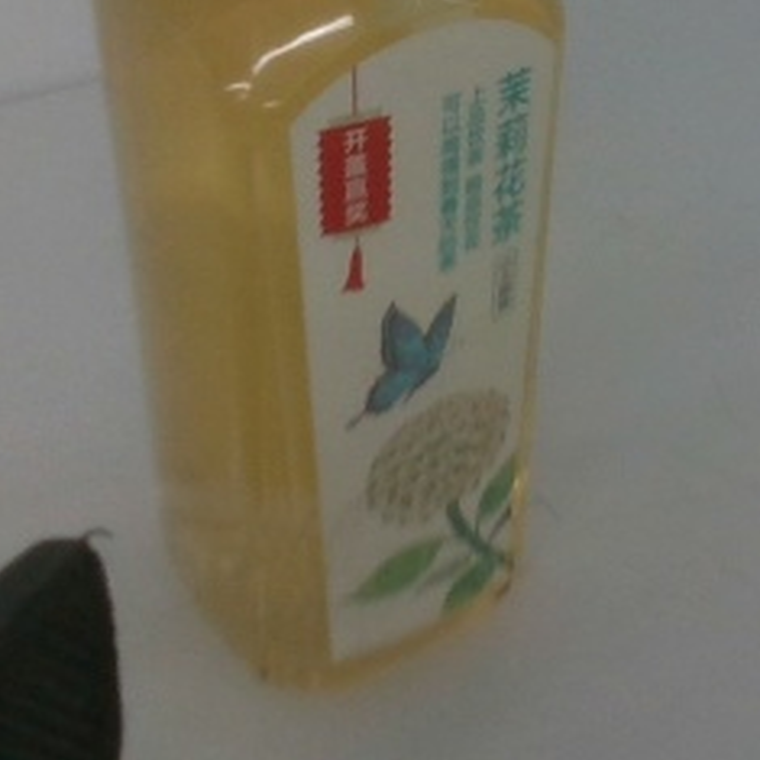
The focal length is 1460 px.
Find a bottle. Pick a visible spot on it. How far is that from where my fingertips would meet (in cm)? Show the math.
Where the fingertips would meet: pixel (565, 618), depth ≈ 11.9 cm
Bottle: pixel (328, 1), depth ≈ 18.8 cm
Forward = object depth − fingertip depth = 18.8 − 11.9 = 6.9 cm
Right of the fingertips ≈ -2.8 cm
Down from the fingertips ≈ -6.3 cm
Straight-line distance = √(forward² + right² + down²) = √(6.9² + (-2.8)² + (-6.3)²) = 9.8 cm
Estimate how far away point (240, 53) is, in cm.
18.9
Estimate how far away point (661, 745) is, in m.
0.25
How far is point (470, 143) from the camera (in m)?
0.21
